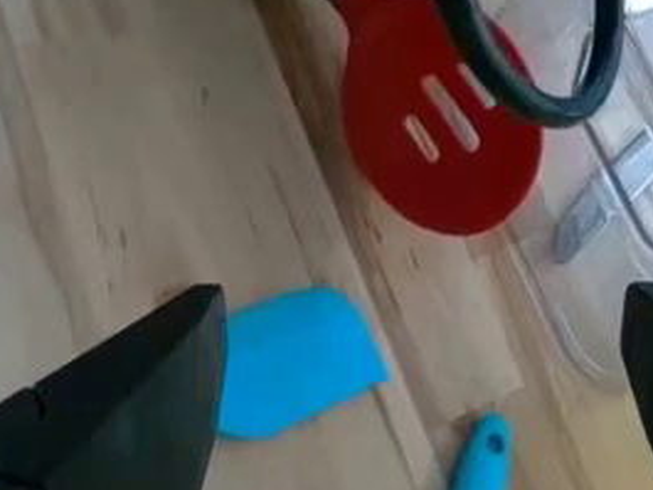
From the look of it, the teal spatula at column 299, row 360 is 26.3 centimeters from the camera.
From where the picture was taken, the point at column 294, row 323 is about 26.7 centimeters away.
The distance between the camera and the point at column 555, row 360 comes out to 30.2 centimeters.
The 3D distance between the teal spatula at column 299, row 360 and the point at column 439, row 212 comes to 6.8 centimeters.
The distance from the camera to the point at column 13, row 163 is 25.7 centimeters.
